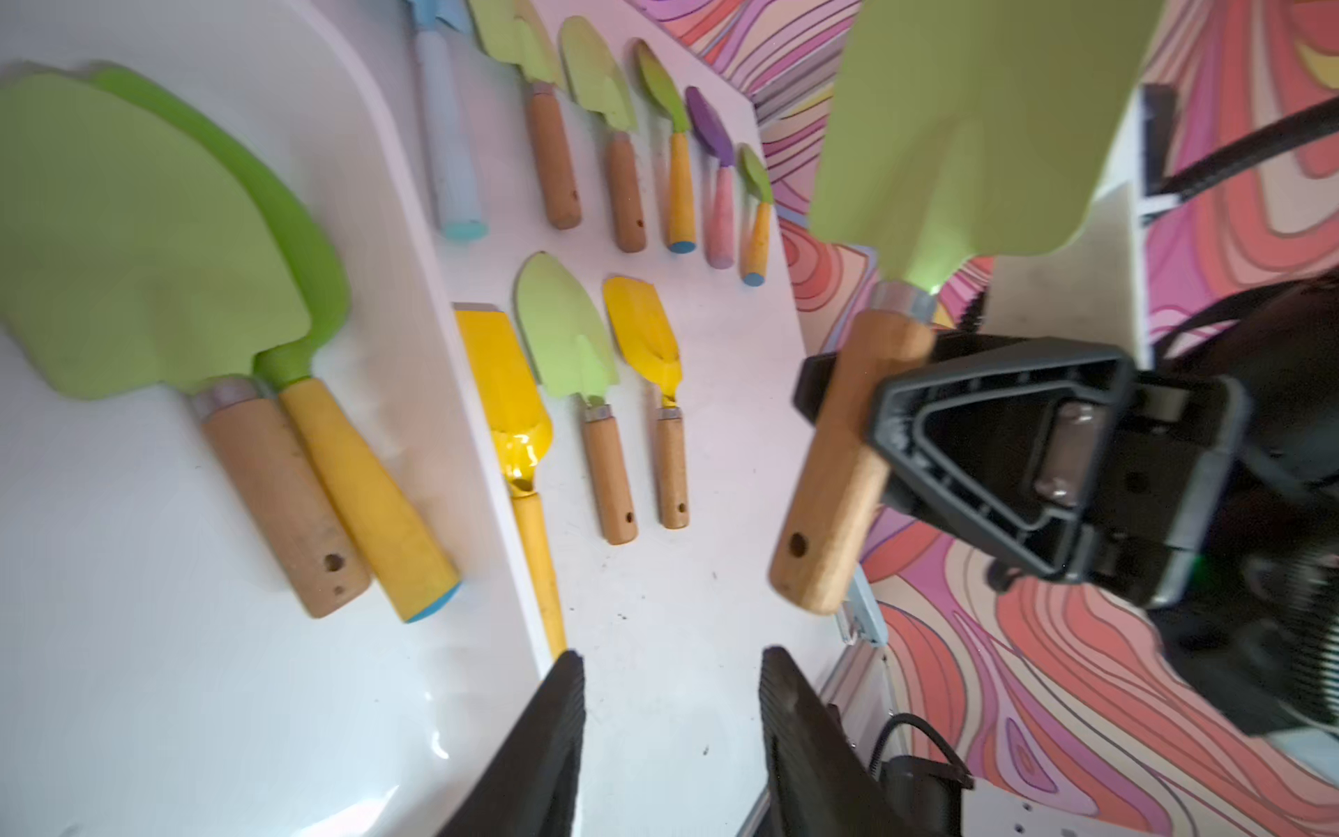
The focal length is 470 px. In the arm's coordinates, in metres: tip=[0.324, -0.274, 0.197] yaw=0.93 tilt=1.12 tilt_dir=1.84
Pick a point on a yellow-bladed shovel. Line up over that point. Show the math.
Yellow-bladed shovel: pixel (644, 333)
Spot straight below the gripper: (348, 626)
Gap right in the picture ≈ 0.154 m
Gap up in the picture ≈ 0.183 m
Picture right, in the arm's axes = (cos(yaw), sin(yaw)) = (cos(0.93), sin(0.93)) = (0.598, 0.802)
Picture up, in the arm's axes = (-sin(yaw), cos(yaw)) = (-0.802, 0.598)
Move = gap right × picture right + gap up × picture up = 0.154 × (0.598, 0.802) + 0.183 × (-0.802, 0.598) = (-0.055, 0.233) m
New position = tip + move = (0.324, -0.274) + (-0.055, 0.233) = (0.269, -0.041) m
Distance to move = √((-0.055)² + 0.233²) = 0.239 m
Lined up to begin with (within 0.02 m)? 0.239 ≥ 0.02, so no
